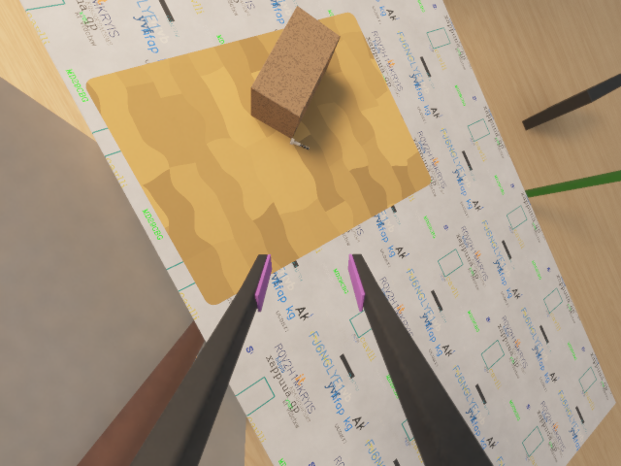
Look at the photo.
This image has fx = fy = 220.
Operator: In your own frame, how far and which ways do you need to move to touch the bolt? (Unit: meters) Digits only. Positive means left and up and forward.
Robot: [0.017, 0.036, 0.272]
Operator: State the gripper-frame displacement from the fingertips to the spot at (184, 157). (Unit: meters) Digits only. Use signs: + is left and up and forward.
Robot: [0.173, 0.022, 0.227]
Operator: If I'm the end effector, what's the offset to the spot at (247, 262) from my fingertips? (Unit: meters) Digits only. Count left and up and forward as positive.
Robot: [0.089, -0.115, 0.173]
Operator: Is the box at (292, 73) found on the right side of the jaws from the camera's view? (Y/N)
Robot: N
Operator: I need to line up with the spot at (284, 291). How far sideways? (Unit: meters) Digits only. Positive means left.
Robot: 0.037
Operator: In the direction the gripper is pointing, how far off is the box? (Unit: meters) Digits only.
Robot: 0.255
